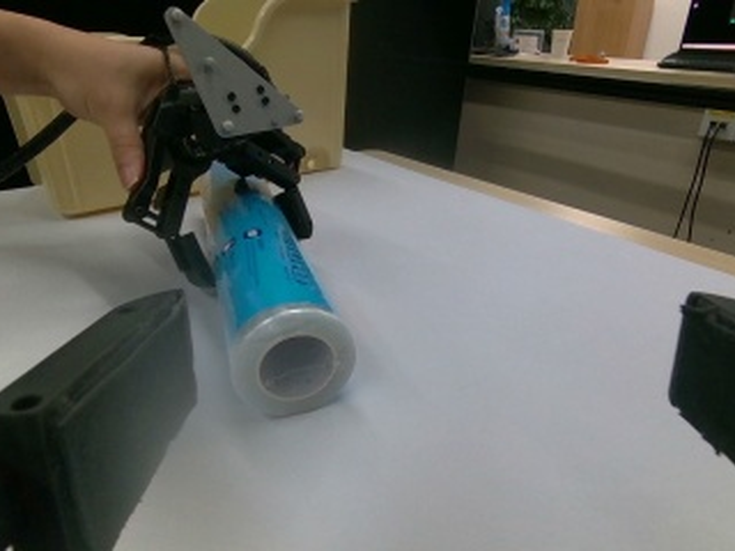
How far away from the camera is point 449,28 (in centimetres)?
135.8

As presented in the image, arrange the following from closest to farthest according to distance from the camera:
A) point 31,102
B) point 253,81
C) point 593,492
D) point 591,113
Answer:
point 593,492, point 253,81, point 31,102, point 591,113

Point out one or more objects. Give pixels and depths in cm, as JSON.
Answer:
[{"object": "roll", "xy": [272, 301], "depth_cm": 22.8}]

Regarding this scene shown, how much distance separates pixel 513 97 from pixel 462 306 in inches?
62.94

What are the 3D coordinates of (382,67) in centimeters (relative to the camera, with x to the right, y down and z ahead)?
(3.8, -51.8, 123.9)

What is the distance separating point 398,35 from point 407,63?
0.257 feet

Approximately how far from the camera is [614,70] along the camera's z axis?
1384mm

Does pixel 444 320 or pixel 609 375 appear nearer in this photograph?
pixel 609 375

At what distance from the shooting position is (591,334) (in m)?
0.307

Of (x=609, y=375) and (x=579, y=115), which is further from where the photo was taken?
(x=579, y=115)

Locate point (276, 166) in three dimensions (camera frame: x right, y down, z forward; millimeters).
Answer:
(-66, -79, 366)

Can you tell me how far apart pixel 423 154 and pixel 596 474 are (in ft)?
4.375

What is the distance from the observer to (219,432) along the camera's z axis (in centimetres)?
23.6

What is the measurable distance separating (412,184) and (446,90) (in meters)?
0.978

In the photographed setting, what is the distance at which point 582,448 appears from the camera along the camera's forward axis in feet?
0.733

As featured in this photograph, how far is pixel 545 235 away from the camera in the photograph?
449mm

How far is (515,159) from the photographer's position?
5.897ft

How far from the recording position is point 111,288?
363 millimetres
